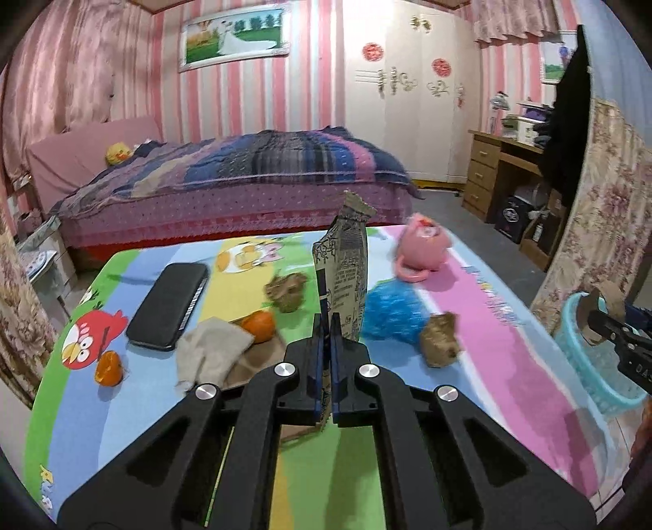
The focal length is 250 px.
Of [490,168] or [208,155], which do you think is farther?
[490,168]

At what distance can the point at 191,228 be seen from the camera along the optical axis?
1.055 metres

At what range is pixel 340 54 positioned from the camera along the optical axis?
2.142 meters

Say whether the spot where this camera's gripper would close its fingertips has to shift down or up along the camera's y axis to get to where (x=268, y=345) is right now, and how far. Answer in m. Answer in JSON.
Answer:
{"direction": "down", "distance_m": 0.057}

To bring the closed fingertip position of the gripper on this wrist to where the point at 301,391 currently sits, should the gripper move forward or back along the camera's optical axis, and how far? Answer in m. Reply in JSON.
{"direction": "back", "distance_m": 0.059}

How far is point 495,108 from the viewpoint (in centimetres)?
167.8

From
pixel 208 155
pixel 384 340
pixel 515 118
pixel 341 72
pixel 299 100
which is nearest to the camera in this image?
pixel 384 340

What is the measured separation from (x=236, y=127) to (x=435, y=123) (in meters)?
2.227

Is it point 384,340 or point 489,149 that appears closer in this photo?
point 384,340

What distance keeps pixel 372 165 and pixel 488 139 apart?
1.394 metres

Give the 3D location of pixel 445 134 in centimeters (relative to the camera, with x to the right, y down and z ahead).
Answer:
(127.9, -133.8, 224.7)

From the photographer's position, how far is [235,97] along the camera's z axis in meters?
2.351

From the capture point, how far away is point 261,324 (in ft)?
0.796

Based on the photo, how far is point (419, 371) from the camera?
223 millimetres

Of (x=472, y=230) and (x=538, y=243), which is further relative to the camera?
(x=472, y=230)

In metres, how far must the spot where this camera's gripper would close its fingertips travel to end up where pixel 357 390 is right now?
0.059

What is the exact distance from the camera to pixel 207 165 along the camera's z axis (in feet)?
3.351

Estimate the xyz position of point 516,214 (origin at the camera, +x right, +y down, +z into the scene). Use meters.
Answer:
(1.447, -0.343, 1.484)

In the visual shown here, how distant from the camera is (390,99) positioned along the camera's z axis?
6.677 ft

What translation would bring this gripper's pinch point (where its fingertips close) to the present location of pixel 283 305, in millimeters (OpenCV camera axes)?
(-49, 18, 156)

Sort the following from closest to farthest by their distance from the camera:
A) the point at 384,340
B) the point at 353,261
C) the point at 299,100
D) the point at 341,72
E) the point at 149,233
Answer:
the point at 353,261 < the point at 384,340 < the point at 149,233 < the point at 341,72 < the point at 299,100

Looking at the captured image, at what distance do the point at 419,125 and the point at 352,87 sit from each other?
788 millimetres

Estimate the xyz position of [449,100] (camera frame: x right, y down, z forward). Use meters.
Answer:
(1.312, -1.681, 2.044)

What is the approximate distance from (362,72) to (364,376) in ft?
8.415

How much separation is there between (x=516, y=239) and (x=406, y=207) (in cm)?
116.3

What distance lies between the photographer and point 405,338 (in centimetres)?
26.0

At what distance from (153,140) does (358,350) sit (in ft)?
10.058
